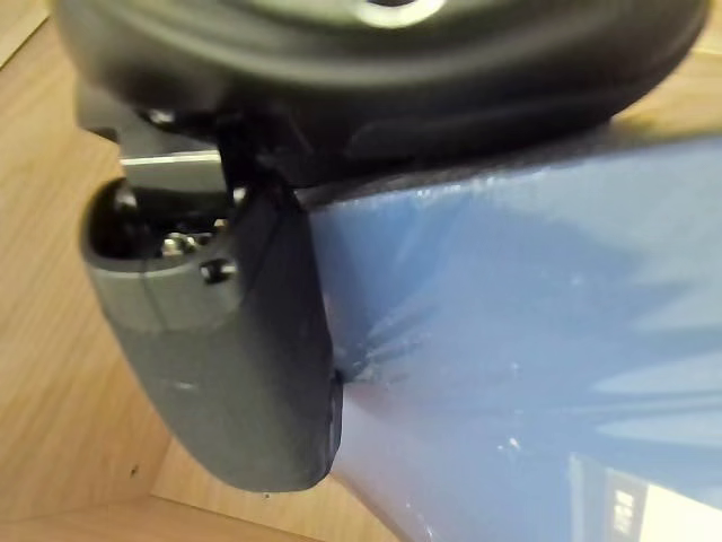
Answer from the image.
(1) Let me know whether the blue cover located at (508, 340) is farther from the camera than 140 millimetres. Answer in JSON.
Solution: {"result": false}
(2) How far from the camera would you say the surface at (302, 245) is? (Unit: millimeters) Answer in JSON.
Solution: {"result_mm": 68}
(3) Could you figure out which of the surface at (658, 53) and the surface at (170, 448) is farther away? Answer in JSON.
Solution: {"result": "surface at (170, 448)"}
